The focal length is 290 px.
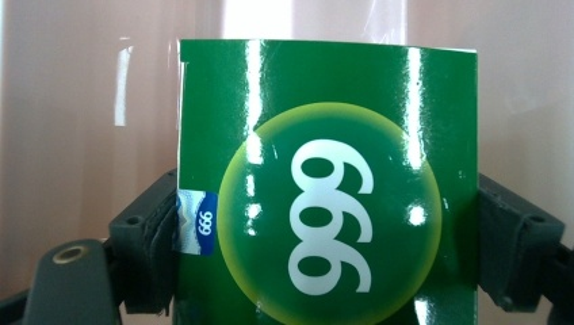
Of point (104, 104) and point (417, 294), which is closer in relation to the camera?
point (417, 294)

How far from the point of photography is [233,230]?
7.3cm

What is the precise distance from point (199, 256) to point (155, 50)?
0.566 ft

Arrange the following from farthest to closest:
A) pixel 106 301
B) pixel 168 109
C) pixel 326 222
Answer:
1. pixel 168 109
2. pixel 326 222
3. pixel 106 301

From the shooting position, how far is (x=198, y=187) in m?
0.074

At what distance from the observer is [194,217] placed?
0.244 ft

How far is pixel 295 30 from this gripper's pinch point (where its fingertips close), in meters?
0.129

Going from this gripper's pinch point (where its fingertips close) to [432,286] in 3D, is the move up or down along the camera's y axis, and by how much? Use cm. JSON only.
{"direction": "down", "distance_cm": 2.4}

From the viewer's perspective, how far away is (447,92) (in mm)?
74

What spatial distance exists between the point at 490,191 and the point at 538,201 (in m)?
0.171

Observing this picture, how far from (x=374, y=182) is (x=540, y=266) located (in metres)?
0.040

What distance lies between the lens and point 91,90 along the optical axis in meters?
0.198

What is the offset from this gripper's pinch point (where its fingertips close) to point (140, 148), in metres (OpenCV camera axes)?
(-0.109, -0.017, 0.084)

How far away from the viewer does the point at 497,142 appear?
19.8 centimetres

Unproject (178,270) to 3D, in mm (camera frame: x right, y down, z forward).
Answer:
(-28, 28, 75)

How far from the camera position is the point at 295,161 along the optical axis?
0.239 ft

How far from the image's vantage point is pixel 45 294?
5.1 centimetres

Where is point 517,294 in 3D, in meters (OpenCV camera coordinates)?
(0.053, 0.030, 0.067)

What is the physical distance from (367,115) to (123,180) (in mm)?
182

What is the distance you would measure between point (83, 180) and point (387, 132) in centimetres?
20.6

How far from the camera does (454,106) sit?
0.074 metres

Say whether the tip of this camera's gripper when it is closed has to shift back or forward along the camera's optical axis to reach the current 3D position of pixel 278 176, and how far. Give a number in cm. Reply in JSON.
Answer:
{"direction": "back", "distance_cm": 4.1}

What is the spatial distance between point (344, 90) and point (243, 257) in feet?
0.160

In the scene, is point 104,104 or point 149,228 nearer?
point 149,228

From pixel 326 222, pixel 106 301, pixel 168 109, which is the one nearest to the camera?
pixel 106 301

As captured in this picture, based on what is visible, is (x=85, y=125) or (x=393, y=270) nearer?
(x=393, y=270)

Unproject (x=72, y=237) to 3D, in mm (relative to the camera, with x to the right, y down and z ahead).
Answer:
(-146, 51, 198)
